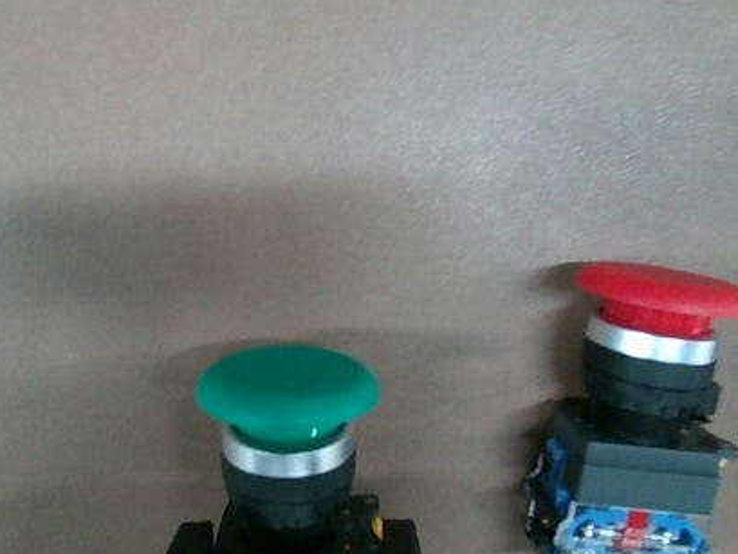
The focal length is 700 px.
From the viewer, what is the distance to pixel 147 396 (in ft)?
0.581

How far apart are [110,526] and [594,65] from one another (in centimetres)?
17.1

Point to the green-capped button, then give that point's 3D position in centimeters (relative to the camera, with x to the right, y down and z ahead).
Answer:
(285,509), at (-1.7, 4.7, 13.8)

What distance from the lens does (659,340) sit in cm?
15.4

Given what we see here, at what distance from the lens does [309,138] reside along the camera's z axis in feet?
0.562

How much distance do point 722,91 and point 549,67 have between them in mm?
43

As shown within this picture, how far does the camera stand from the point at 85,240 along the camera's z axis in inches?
6.76

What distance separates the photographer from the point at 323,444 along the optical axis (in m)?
0.137

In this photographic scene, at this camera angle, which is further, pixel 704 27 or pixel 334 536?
pixel 704 27

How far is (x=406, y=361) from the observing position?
0.588ft

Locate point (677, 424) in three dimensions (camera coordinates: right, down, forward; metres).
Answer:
(0.070, 0.034, 0.159)

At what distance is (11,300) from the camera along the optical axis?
0.566ft

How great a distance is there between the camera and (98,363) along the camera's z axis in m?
0.176

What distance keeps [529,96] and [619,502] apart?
98mm

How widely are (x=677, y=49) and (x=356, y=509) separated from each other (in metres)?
0.134

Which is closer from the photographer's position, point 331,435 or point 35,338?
point 331,435

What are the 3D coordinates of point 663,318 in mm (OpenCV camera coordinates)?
(64, 9, 155)
